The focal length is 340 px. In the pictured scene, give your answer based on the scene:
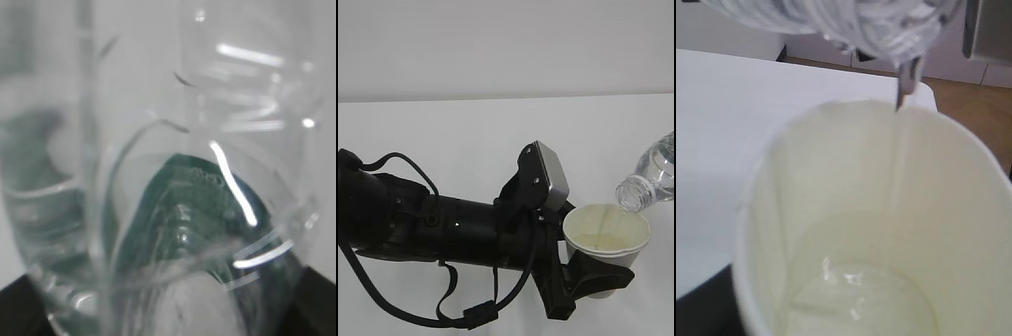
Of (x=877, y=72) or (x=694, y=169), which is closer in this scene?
(x=694, y=169)

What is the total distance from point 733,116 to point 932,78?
1.98m

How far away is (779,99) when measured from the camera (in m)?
0.42

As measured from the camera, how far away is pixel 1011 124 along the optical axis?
1.82 meters

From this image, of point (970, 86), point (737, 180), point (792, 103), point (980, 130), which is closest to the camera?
point (737, 180)

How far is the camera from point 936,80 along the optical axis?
2156mm

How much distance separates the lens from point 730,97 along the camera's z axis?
41.3cm

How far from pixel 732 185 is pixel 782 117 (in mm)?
115

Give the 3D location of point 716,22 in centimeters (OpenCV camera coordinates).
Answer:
(-40.7, -46.4, 112.0)

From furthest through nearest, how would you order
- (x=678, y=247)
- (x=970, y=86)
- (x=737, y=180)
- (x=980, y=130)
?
1. (x=970, y=86)
2. (x=980, y=130)
3. (x=737, y=180)
4. (x=678, y=247)

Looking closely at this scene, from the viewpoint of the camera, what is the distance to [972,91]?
2.08m

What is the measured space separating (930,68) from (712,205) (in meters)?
2.07

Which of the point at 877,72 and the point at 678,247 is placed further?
the point at 877,72

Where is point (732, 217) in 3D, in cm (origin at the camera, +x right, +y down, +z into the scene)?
(-8.7, 3.9, 28.0)

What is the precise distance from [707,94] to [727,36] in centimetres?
93.1

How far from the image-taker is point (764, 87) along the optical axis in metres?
0.44

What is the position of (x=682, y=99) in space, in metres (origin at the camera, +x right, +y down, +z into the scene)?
(-0.181, -0.077, 0.400)

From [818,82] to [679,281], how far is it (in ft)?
0.99

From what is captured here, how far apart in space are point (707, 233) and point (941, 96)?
6.314ft

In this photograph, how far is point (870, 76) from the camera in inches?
19.29

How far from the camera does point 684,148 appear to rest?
33.7 centimetres

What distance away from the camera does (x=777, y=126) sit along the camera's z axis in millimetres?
379
